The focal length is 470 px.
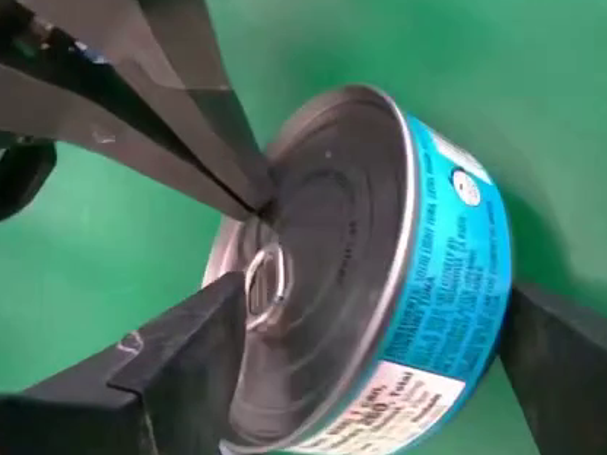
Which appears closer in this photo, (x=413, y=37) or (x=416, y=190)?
(x=416, y=190)

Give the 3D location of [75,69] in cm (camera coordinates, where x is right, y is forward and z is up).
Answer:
(-6.1, 13.1, 4.3)

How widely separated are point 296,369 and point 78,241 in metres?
0.210

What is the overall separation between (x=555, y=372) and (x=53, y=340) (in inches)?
10.36

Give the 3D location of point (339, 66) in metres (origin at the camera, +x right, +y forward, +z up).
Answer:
(0.013, 0.168, 0.058)

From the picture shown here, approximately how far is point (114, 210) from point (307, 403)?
0.621 ft

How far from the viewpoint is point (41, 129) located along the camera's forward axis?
127 mm

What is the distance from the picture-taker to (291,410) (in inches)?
3.75

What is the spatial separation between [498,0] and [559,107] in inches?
1.54

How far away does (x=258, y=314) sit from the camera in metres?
0.114

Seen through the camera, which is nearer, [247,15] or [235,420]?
[235,420]

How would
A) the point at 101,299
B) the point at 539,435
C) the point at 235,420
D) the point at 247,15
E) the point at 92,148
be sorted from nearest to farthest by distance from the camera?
the point at 539,435 < the point at 235,420 < the point at 92,148 < the point at 247,15 < the point at 101,299

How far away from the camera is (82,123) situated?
0.127m

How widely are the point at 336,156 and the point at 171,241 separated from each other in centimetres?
12.5

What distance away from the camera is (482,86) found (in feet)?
0.435

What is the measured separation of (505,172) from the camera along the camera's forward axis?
12.5 centimetres

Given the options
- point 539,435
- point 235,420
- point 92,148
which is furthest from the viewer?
point 92,148

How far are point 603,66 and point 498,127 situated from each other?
1.14 inches

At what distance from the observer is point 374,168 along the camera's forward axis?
0.321 feet

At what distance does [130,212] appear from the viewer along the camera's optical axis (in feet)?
0.786

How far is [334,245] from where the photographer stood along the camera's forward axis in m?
0.102

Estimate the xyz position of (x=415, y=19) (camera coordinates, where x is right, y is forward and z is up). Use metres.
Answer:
(0.036, 0.151, 0.068)

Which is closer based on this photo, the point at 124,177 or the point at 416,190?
the point at 416,190
